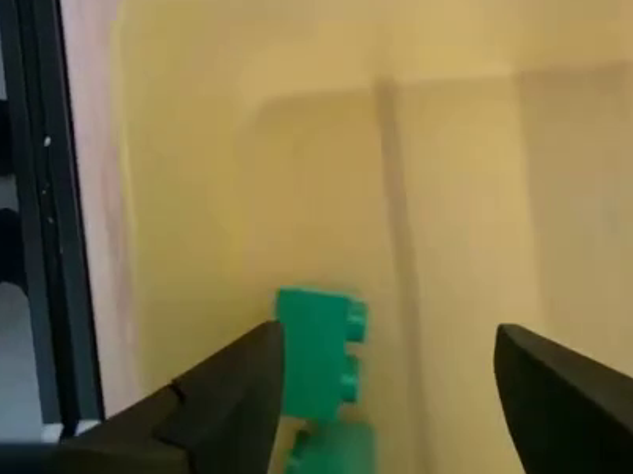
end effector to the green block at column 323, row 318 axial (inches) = 0.8
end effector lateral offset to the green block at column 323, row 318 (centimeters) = 1.6 to the left
